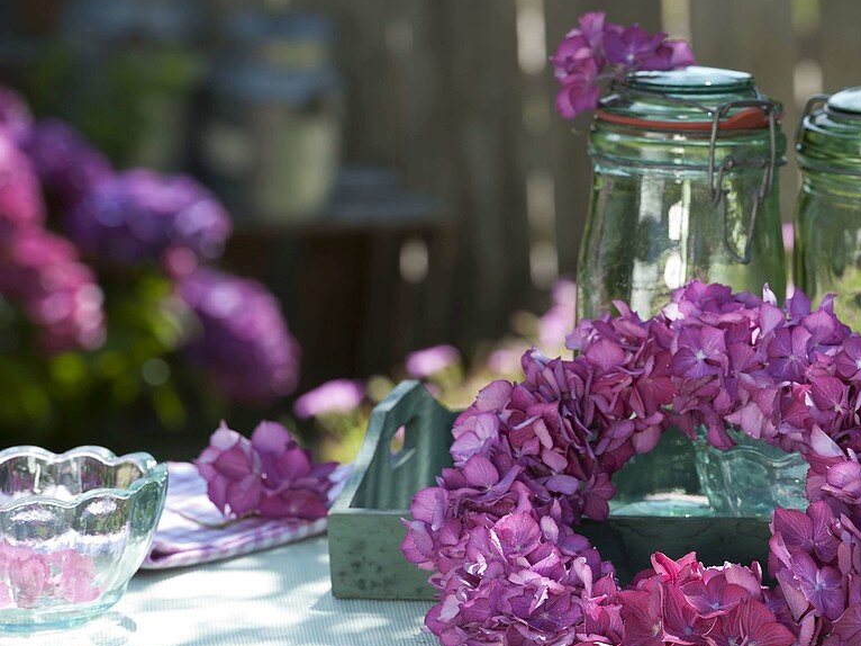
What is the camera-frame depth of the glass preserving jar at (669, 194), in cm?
183.5
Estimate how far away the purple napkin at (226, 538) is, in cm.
190.8
